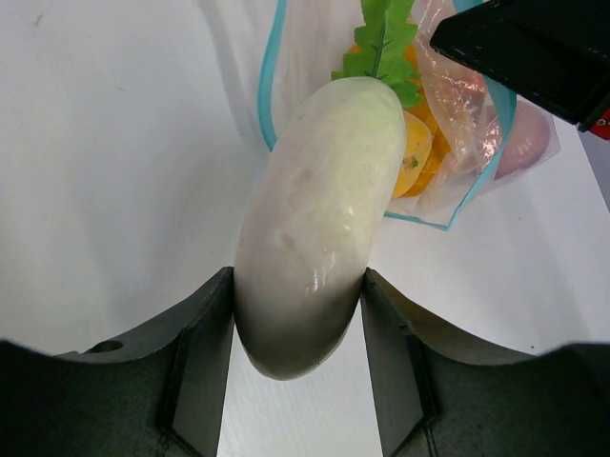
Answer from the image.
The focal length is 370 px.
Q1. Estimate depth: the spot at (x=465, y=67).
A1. Somewhere near 20.1 centimeters.

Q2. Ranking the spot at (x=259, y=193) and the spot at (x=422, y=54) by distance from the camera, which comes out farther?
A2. It would be the spot at (x=422, y=54).

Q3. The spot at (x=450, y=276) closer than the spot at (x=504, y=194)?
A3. yes

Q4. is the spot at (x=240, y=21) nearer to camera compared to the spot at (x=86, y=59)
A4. no

